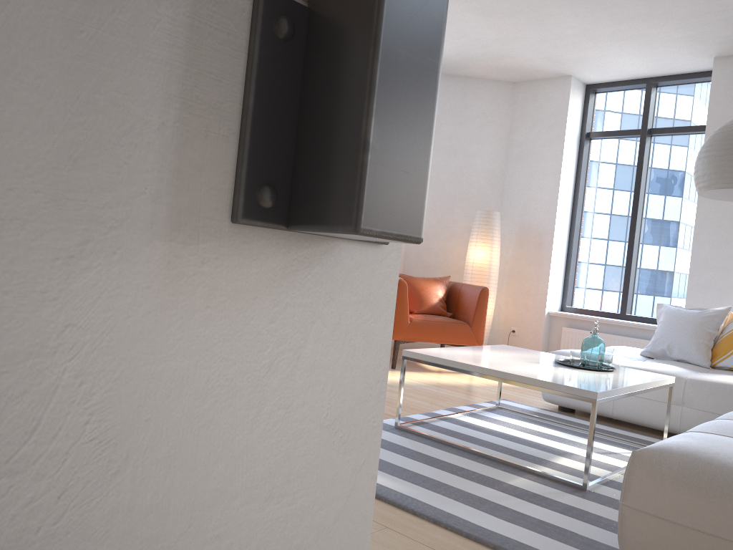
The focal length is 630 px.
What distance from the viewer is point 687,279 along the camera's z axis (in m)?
6.02

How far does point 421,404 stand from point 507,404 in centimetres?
66

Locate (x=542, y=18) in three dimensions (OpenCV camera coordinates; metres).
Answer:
(1.41, -2.06, 5.10)

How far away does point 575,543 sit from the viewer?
2.19 meters

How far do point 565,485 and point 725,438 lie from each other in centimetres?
81

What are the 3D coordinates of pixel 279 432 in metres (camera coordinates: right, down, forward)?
(-0.05, 0.09, 0.35)

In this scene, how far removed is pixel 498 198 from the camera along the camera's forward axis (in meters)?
6.88

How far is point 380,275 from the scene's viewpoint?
15.9 inches

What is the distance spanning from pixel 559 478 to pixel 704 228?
364 centimetres

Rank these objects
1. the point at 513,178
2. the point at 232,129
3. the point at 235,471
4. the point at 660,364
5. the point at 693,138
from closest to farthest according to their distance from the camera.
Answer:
the point at 232,129
the point at 235,471
the point at 660,364
the point at 693,138
the point at 513,178

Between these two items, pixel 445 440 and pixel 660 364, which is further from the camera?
pixel 660 364

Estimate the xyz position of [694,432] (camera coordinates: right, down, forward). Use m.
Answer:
(1.18, 0.57, 2.28)

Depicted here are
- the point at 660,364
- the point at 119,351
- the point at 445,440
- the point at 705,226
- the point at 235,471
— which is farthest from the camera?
the point at 705,226

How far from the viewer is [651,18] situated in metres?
4.90

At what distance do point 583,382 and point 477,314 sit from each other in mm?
2708

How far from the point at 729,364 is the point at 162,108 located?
4.71 meters

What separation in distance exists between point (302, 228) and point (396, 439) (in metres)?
3.06

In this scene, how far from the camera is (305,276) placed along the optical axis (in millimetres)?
357

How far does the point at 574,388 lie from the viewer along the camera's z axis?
2.82 meters

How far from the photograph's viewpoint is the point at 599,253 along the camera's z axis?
660cm

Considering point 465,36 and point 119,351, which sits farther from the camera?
point 465,36

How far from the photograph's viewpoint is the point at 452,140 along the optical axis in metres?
6.84
